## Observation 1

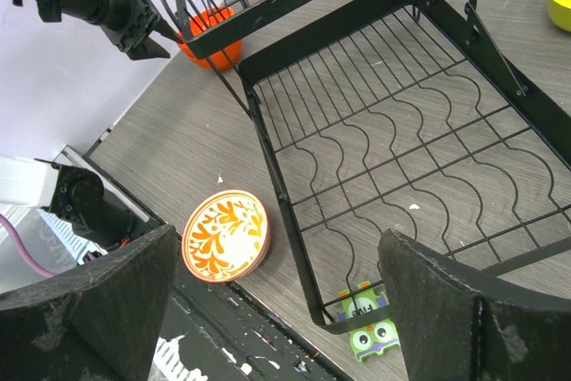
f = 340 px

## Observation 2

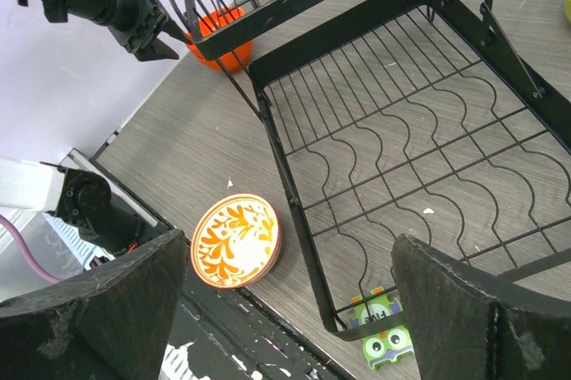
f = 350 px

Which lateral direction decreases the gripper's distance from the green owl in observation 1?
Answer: Right.
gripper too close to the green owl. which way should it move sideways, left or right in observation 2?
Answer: Left.
